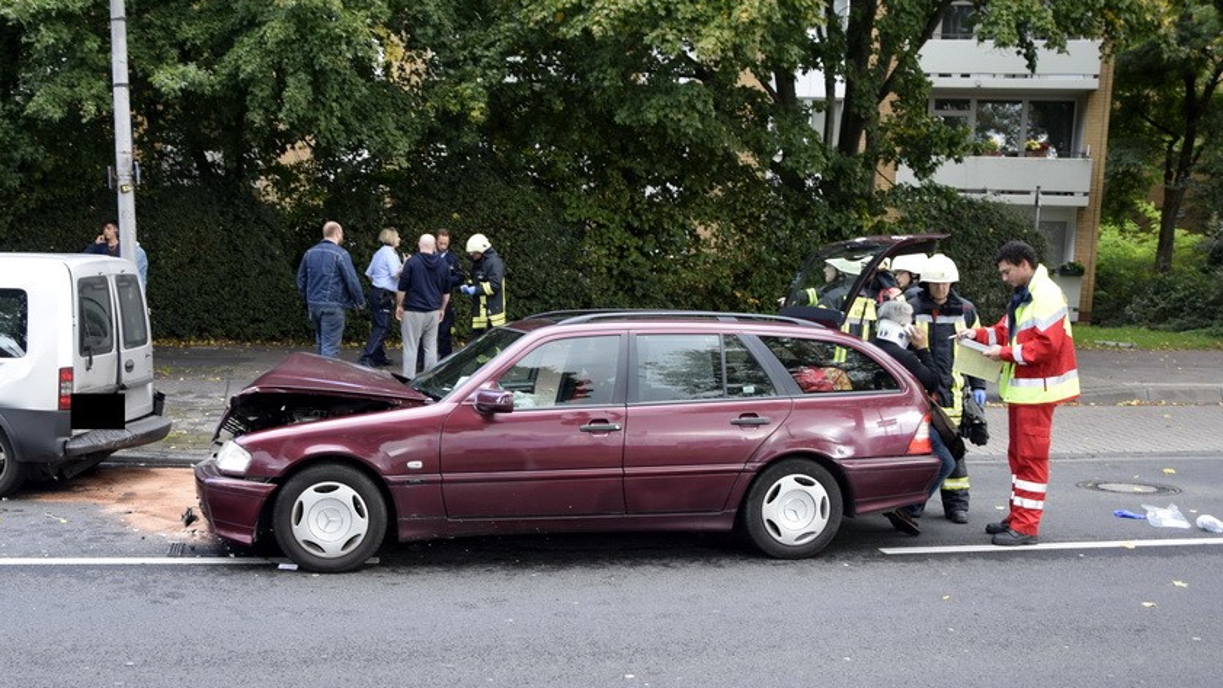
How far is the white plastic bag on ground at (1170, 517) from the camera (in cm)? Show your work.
Edge pixels: (1145, 517), (1186, 517)
Real size: about 28.7 cm
Size in pixels = 1186 - 1145 = 41 px
Focal length: about 1360 px
Depth = focal length * real size / size in pixels = 1360 * 28.7 / 41 = 952.0 cm
